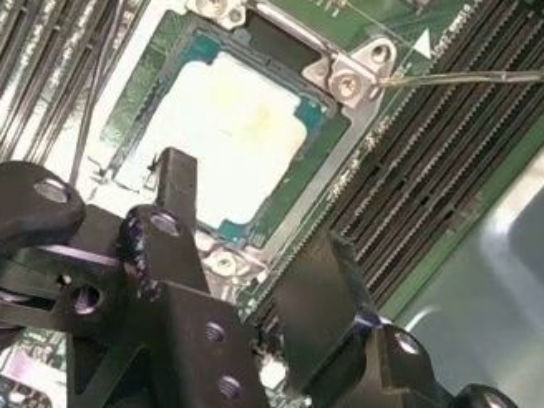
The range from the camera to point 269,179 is 209 millimeters.
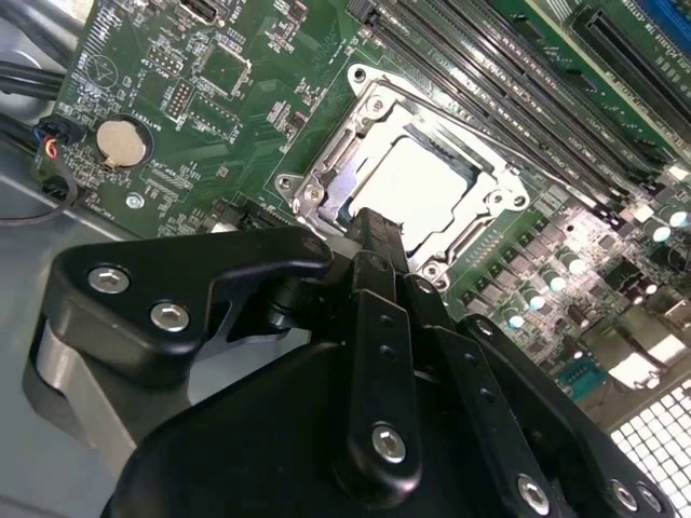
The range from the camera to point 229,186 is 196 millimeters.
